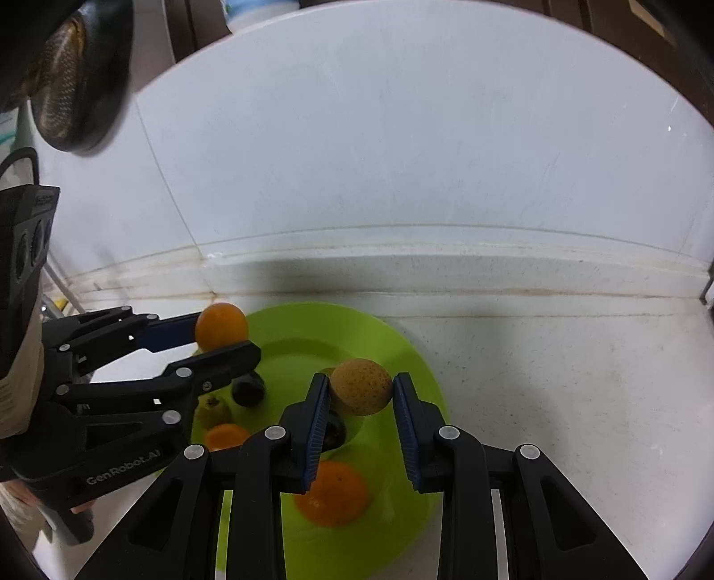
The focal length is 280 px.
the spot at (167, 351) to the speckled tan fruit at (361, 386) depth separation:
5.5 in.
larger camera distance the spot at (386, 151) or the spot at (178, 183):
The spot at (178, 183).
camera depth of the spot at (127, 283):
11.8 in.
